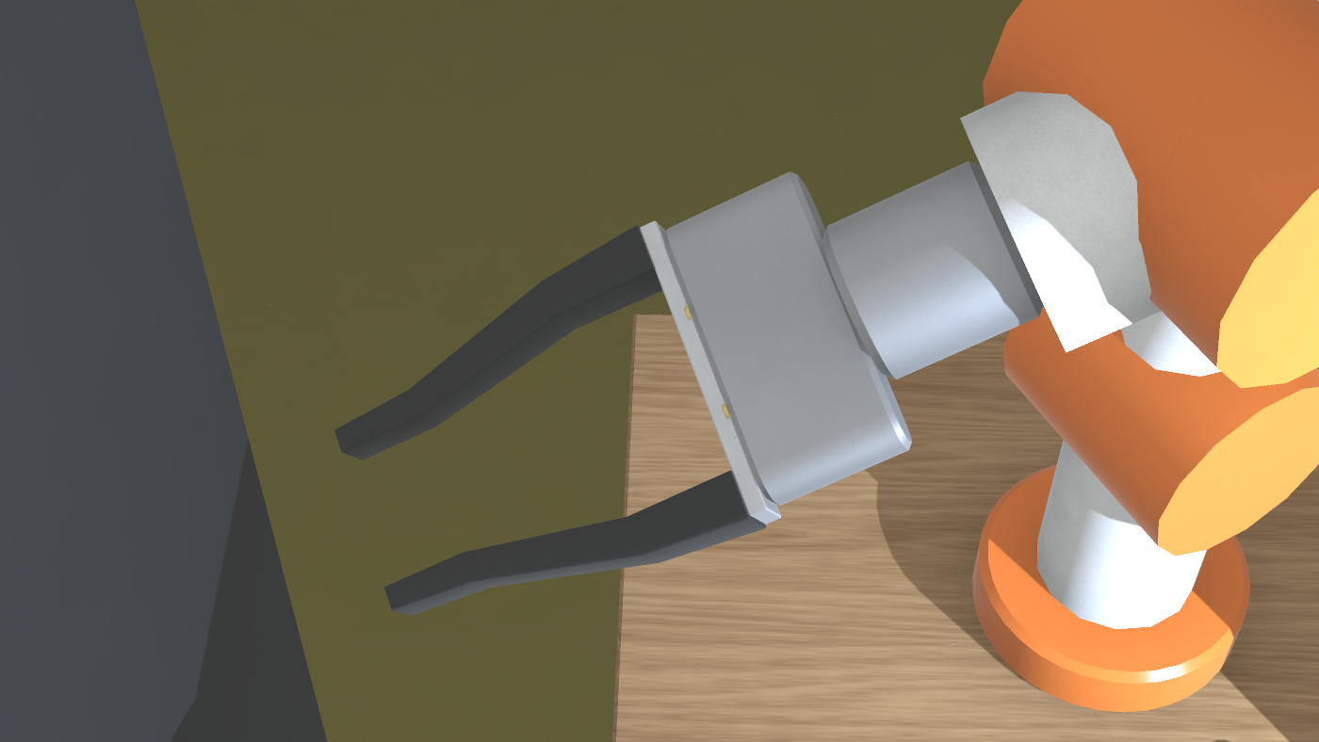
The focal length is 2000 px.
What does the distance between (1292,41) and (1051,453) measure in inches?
21.82

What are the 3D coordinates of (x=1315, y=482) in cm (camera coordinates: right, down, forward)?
(35.0, 6.0, 106.6)

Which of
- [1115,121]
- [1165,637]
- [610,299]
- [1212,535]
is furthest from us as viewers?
[1165,637]

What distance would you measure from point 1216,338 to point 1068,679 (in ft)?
1.45

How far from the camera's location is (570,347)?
2019 millimetres

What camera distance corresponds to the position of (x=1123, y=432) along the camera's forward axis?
0.84m

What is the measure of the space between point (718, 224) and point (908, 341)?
7.2cm

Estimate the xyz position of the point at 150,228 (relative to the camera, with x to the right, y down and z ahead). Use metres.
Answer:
(-0.261, -0.073, 1.025)

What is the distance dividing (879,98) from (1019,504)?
1.30m

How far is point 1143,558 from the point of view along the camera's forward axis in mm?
920

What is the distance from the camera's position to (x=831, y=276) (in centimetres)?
60.6

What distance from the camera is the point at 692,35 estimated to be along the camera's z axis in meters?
2.32

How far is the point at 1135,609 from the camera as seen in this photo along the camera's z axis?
3.131 ft

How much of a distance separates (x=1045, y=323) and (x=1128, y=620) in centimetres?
17.6

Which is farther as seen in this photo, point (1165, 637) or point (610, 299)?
point (1165, 637)

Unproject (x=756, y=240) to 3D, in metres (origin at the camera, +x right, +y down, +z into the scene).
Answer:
(0.030, -0.040, 0.615)

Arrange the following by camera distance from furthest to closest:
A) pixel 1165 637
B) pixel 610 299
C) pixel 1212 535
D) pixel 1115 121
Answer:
pixel 1165 637, pixel 1212 535, pixel 610 299, pixel 1115 121

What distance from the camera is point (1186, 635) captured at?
96.4 centimetres

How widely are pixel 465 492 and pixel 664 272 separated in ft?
4.27

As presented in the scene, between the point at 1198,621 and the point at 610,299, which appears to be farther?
the point at 1198,621

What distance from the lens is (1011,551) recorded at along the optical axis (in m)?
0.99

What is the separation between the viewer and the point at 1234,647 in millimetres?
1001
